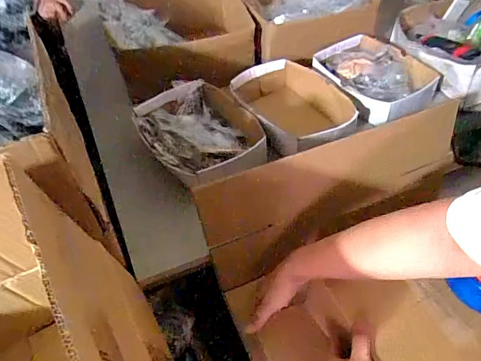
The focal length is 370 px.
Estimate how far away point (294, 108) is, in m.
0.726
